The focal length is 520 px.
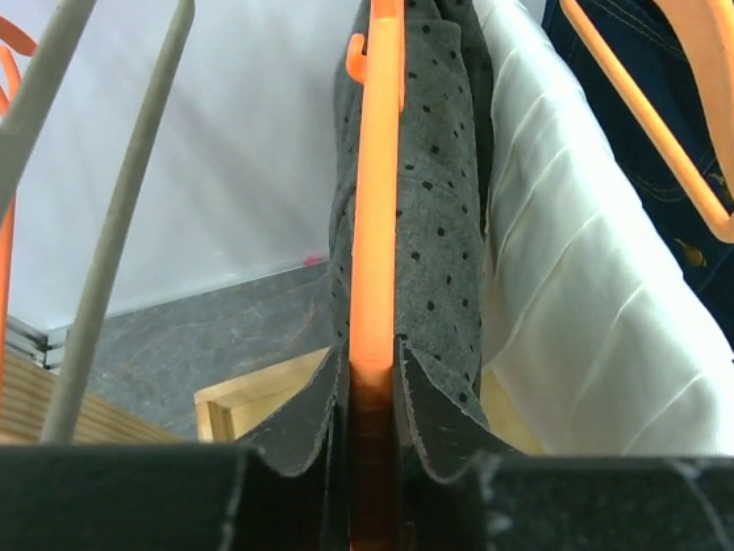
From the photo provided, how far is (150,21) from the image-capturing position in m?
0.415

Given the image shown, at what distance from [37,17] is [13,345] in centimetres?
47.1

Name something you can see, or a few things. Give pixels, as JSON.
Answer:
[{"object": "skirt", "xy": [438, 195]}, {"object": "hanger", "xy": [375, 234]}]

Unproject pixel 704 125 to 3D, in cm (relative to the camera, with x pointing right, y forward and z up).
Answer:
(20.7, 31.0, 9.2)

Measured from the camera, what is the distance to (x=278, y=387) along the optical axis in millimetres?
609

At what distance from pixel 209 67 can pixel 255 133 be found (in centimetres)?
8.5

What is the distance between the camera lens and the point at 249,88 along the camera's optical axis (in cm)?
48.7

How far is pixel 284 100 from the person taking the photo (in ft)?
1.656

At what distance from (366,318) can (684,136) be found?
0.303 m

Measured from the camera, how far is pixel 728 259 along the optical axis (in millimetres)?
364

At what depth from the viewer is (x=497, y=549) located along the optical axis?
31mm

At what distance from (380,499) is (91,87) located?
0.470 meters

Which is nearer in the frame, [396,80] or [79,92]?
[396,80]

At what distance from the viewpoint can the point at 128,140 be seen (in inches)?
19.88

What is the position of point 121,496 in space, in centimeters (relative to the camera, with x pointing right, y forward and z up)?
(-1.6, 3.2, -1.4)

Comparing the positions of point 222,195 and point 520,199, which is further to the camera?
point 222,195

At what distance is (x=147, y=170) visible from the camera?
54.1 centimetres

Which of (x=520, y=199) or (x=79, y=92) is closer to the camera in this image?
(x=520, y=199)
